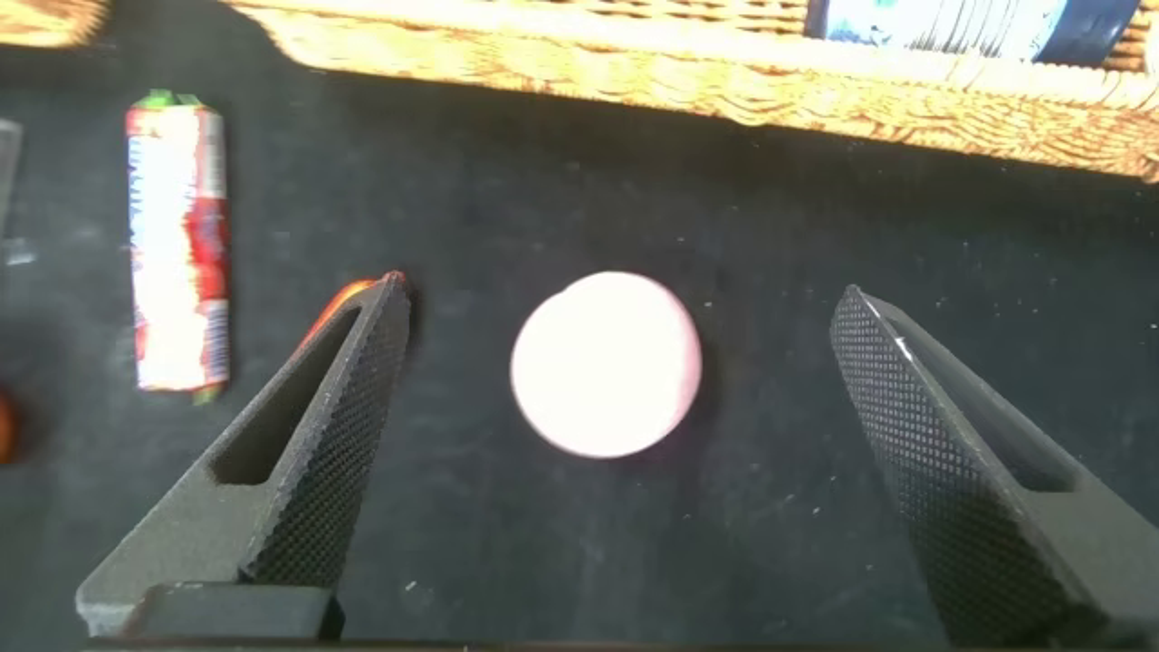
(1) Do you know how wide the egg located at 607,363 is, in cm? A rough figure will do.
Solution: About 7cm
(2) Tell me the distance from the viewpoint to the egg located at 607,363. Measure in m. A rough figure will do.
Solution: About 0.21m
